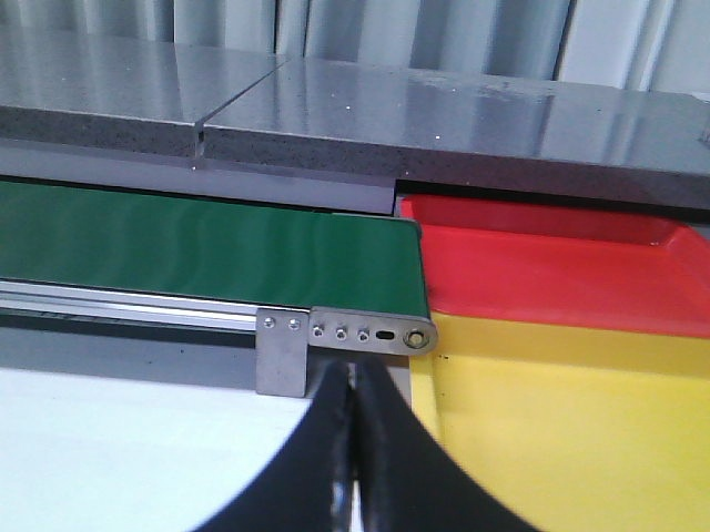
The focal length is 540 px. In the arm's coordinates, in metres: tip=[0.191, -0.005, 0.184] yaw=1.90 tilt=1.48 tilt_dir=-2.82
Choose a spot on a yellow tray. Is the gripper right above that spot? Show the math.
Yellow tray: pixel (580, 426)
Going straight down, the gripper lands: below the image
Gap right in the image ≈ 0.151 m
Gap up in the image ≈ 0.184 m
Image right, in the arm's axes = (cos(yaw), sin(yaw)) = (cos(1.90), sin(1.90)) = (-0.323, 0.946)
Image up, in the arm's axes = (-sin(yaw), cos(yaw)) = (-0.946, -0.323)
Move = gap right * image right + gap up * image up = 0.151 * (-0.323, 0.946) + 0.184 * (-0.946, -0.323) = (-0.223, 0.083) m
New position = tip + move = (0.191, -0.005) + (-0.223, 0.083) = (-0.032, 0.078) m
Length of the move = sqrt((-0.223)^2 + 0.083^2) = 0.238 m
Lined up (within 0.02 m)? 0.238 >= 0.02, so no
